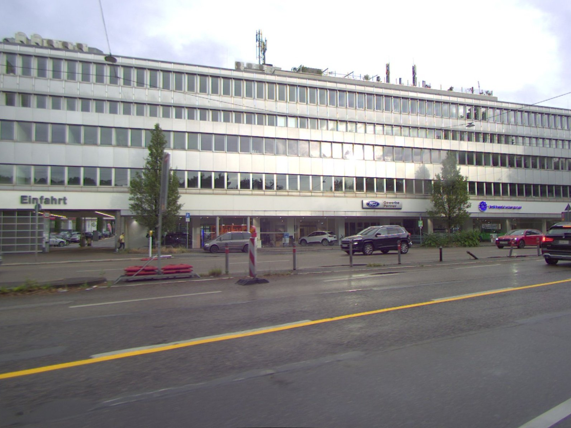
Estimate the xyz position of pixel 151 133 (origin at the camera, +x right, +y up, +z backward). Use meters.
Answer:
(-11.14, 6.43, -28.91)

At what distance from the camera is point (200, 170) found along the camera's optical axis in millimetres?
34679

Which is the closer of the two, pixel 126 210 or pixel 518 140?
pixel 126 210

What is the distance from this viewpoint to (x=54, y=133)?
3267 centimetres

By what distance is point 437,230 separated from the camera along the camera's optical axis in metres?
45.8

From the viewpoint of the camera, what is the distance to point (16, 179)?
29.4m

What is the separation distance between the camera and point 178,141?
36121 millimetres

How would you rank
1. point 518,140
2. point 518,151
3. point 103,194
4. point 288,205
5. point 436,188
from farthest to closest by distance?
point 518,140
point 518,151
point 436,188
point 288,205
point 103,194

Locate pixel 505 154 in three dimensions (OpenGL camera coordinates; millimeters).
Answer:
(27405, 7169, -44626)

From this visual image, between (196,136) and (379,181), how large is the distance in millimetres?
21804

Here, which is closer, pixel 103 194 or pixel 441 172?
pixel 103 194

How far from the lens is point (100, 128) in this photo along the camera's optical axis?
32.7 m

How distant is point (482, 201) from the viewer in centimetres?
4276

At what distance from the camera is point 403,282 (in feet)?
29.2

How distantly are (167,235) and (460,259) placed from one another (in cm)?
2503

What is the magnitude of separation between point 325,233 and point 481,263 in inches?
1022

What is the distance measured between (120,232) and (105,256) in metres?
11.9

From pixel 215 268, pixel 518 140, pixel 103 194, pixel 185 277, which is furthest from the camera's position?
pixel 518 140

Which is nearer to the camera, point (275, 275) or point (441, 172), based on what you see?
point (275, 275)

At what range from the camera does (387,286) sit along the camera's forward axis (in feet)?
27.4

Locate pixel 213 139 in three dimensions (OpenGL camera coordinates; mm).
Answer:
(-7624, 7514, -36868)

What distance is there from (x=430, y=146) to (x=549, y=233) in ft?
98.0

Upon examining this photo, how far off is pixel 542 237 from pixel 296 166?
24588mm
